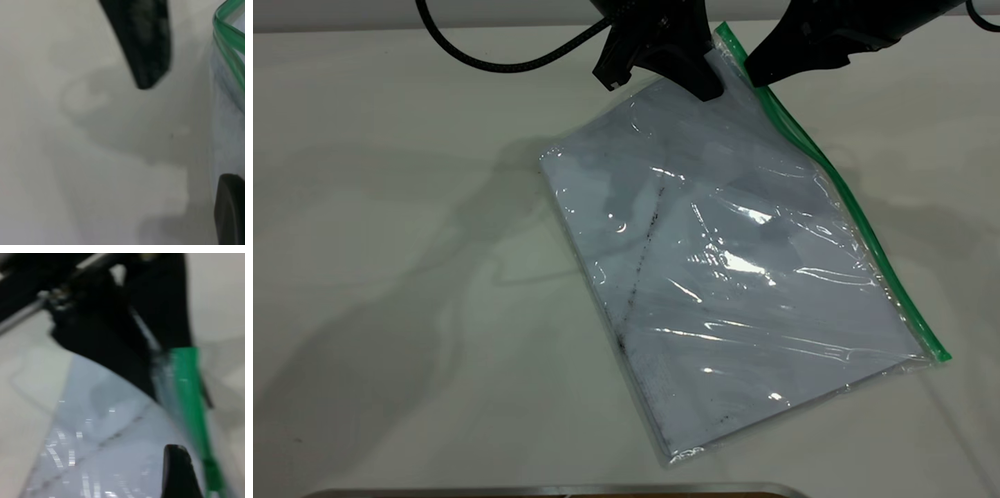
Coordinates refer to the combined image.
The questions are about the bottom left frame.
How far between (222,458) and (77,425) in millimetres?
130

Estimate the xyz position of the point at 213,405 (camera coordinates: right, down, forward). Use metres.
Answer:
(0.076, 0.025, 0.280)

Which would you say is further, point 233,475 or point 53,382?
point 53,382

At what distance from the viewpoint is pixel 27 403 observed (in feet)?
1.084

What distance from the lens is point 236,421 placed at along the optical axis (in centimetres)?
27.1

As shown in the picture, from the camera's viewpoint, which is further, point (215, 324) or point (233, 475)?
point (215, 324)

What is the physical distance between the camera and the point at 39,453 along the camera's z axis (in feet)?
1.019

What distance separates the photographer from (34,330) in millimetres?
355

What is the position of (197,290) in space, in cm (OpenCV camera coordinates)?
(7.0, -8.0, 31.5)

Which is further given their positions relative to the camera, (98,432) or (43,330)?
(43,330)

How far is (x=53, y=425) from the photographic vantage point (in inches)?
12.40

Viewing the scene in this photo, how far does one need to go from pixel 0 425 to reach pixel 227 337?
0.769 feet

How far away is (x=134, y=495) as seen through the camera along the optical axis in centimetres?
27.4

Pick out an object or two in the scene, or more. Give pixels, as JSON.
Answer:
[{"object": "strip", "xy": [187, 390]}]

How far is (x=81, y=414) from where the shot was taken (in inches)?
12.20

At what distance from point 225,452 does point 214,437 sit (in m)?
0.014

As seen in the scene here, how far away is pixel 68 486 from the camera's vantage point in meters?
0.293

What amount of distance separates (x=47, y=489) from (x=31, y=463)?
0.029 m
